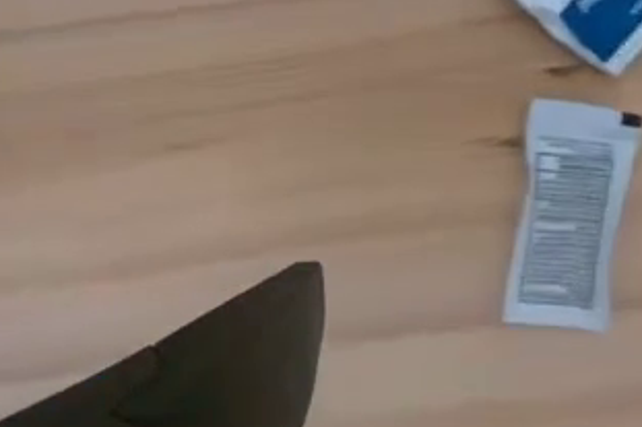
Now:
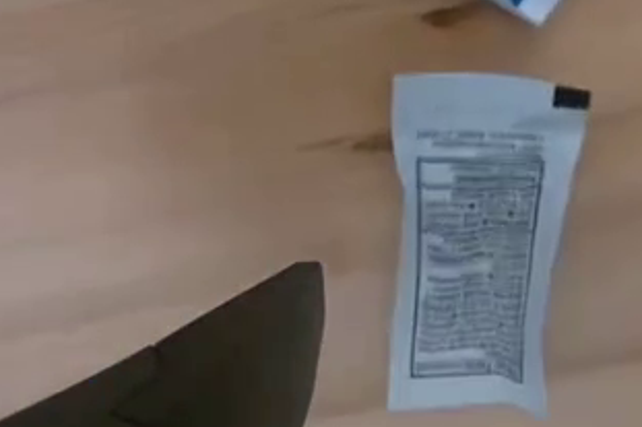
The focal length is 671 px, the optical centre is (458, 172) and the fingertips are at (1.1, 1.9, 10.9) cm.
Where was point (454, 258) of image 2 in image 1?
[554, 218]
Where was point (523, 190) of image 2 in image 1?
[599, 177]
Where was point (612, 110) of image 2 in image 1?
out of view
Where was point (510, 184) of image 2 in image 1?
[592, 173]
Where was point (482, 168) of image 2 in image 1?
[576, 161]
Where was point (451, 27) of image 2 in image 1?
[563, 77]
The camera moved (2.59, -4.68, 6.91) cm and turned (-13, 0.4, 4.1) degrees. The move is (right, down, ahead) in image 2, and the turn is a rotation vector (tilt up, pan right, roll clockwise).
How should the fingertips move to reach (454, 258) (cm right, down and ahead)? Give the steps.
Match in image 1: (554, 218)
Lens distortion: small
Without the rotation = (554, 218) rotated by (13, -0.4, -4.1) degrees = (548, 58)
Parallax in y = 58 - 258 = -200 px
Pixels from centre = 58 - 172 = -114 px
Depth = (focal length * move down - pixels from centre * move ahead) / parallax = (671 * (-4.68) - (-114) * 6.91) / (-200) = (-3140.28 - (-787.74)) / (-200) = -2352.54 / (-200) = 11.8 cm
Right of the camera = (x - centre x) * depth / focal length = (454 - 458) * 11.8 / 671 = -0.1 cm
Down from the camera = (y - centre y) * depth / focal length = (258 - 172) * 11.8 / 671 = 1.5 cm
Offset = (right, down, depth) - fingertips = (-0.1, 1.5, 11.8) - (1.1, 1.9, 10.9) = (-1.2, -0.4, 0.9) cm
Would closing now pinch that exact spot? maybe
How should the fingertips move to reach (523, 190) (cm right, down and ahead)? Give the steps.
Match in image 1: (599, 177)
Lens distortion: small
Without the rotation = (599, 177) rotated by (13, -0.4, -4.1) degrees = (592, 12)
Parallax in y = 12 - 190 = -178 px
Pixels from centre = 12 - 172 = -160 px
Depth = (focal length * move down - pixels from centre * move ahead) / parallax = (671 * (-4.68) - (-160) * 6.91) / (-178) = (-3140.28 - (-1105.6)) / (-178) = -2034.68 / (-178) = 11.4 cm
Right of the camera = (x - centre x) * depth / focal length = (523 - 458) * 11.4 / 671 = 1.1 cm
Down from the camera = (y - centre y) * depth / focal length = (190 - 172) * 11.4 / 671 = 0.3 cm
Offset = (right, down, depth) - fingertips = (1.1, 0.3, 11.4) - (1.1, 1.9, 10.9) = (0.0, -1.6, 0.5) cm
Would closing now pinch that exact spot? maybe
